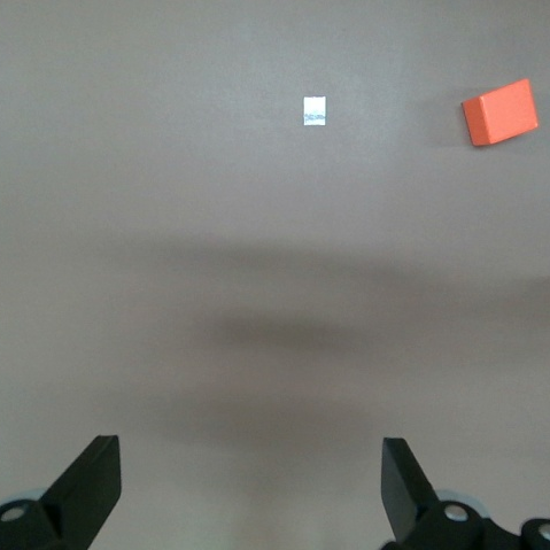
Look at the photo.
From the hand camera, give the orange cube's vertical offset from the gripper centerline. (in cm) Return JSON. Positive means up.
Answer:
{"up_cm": 20.1}
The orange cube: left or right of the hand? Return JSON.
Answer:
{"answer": "right"}
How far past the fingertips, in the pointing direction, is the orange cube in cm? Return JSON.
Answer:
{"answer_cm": 29.3}
